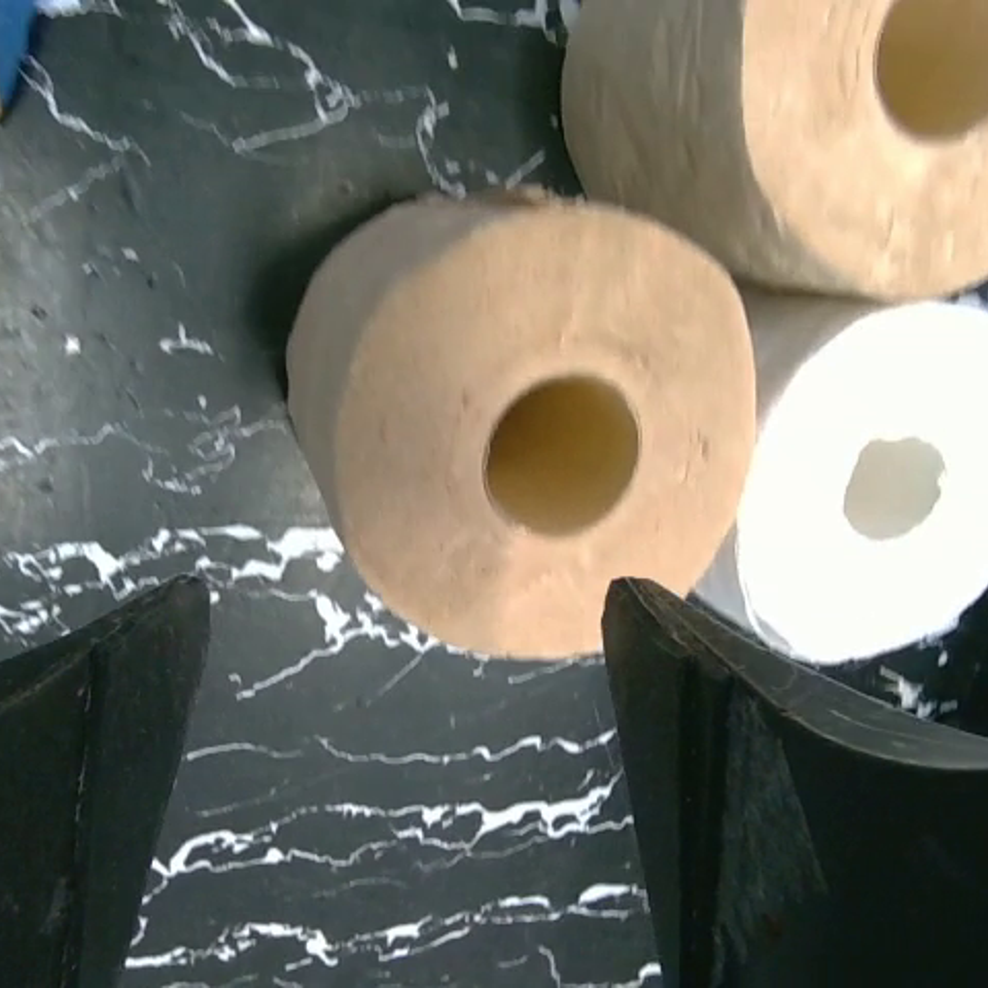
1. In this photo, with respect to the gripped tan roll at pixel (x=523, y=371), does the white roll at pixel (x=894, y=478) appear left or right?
right
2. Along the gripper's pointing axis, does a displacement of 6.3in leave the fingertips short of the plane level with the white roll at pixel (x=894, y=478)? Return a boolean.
False
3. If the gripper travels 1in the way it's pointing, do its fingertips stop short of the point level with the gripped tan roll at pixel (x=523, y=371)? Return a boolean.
True
